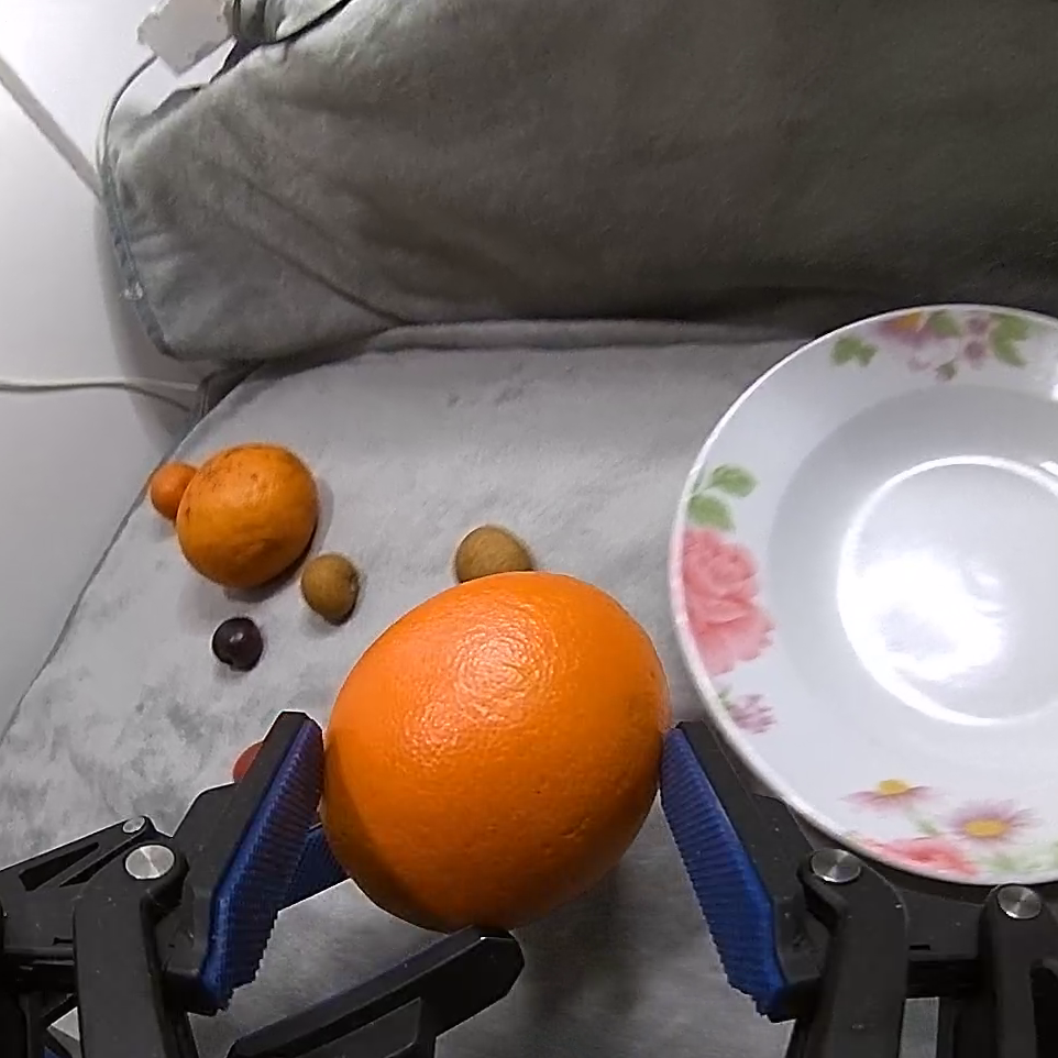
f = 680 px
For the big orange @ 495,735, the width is 5.9 centimetres.
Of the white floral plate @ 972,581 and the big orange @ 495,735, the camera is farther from the white floral plate.
